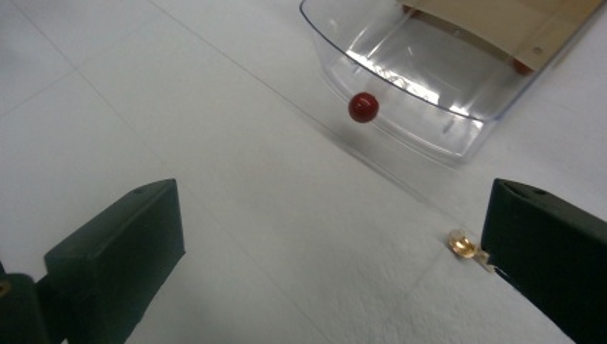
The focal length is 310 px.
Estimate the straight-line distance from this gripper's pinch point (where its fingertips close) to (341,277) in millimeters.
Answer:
72

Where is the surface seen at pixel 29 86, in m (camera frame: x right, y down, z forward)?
(-0.226, -0.070, 0.256)

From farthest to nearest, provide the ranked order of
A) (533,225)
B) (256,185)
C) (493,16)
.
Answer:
(493,16) → (256,185) → (533,225)

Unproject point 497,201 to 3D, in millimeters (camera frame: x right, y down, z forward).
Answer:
(54, 8, 85)

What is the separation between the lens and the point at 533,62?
0.194m

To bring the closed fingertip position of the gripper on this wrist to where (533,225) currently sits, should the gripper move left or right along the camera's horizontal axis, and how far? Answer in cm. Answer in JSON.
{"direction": "right", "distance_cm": 4.7}

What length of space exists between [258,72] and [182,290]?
0.522 ft

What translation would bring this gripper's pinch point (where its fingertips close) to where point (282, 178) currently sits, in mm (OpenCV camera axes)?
(-21, -2, 81)

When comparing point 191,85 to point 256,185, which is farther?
point 191,85

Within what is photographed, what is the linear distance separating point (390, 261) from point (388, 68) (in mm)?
138

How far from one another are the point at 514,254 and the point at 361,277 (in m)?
0.092

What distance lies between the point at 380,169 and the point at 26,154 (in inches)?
9.85

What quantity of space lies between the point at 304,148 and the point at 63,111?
193mm

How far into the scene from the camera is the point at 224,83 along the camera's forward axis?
23.6 centimetres

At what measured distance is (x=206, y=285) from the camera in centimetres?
16.9

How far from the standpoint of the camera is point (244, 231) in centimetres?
18.1

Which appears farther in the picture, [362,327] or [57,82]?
[57,82]

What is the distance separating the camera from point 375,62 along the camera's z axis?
23.0cm

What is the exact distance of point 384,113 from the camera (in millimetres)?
208

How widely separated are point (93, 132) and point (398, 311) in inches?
9.26

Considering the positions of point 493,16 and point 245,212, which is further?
point 493,16

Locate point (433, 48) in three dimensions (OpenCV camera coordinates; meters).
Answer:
(0.097, -0.092, 0.230)

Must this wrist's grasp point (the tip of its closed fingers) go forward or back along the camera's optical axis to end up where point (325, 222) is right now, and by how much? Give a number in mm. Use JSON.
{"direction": "forward", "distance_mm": 65}

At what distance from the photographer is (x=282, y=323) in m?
0.157

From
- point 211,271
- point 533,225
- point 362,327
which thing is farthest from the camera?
point 211,271

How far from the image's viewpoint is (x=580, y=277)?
6.5cm

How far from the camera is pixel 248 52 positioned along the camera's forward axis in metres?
0.248
